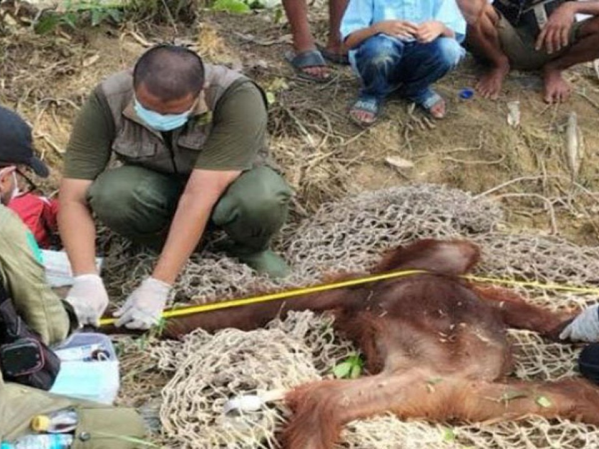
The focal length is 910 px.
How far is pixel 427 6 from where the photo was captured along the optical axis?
186 inches

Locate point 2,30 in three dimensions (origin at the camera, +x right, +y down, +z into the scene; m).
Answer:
(-1.65, -1.08, 5.04)

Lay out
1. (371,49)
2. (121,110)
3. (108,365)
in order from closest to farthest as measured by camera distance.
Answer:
(108,365) → (121,110) → (371,49)

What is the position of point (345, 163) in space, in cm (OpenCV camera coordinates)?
(24, -32, 475)

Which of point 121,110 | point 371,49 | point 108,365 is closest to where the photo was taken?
point 108,365

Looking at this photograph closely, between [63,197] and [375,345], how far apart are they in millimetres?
1383

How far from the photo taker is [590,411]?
3.12 meters

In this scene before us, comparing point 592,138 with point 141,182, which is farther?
point 592,138

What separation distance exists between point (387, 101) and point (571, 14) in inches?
42.6

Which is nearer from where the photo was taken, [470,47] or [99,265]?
[99,265]

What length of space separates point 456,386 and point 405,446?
14.8 inches

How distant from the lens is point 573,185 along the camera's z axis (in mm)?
4842

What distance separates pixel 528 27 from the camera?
17.0 ft

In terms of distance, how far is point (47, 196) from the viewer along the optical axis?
4.37 m

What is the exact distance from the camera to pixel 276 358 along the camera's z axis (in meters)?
3.13

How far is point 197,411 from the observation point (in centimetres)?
291

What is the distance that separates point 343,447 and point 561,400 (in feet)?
2.62

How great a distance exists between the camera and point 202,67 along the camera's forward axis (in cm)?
343

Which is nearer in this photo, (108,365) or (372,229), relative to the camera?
(108,365)

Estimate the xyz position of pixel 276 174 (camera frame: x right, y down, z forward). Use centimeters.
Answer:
(-10, -21, 387)

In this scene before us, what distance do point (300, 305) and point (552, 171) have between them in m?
1.99

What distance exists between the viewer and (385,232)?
406 centimetres

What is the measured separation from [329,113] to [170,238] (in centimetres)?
171
